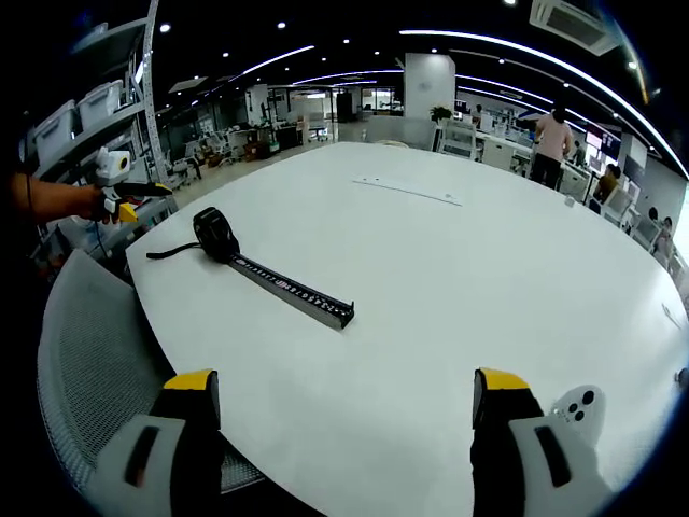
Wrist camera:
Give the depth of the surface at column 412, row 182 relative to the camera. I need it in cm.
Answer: 58.7 centimetres
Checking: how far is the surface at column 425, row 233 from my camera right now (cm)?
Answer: 38.6 centimetres
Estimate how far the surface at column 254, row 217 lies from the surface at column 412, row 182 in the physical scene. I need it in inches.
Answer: 16.7 inches
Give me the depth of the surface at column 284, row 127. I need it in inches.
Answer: 170.7 inches
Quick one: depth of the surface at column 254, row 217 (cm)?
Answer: 46.7 centimetres
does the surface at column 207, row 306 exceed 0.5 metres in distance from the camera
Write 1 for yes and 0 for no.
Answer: 0
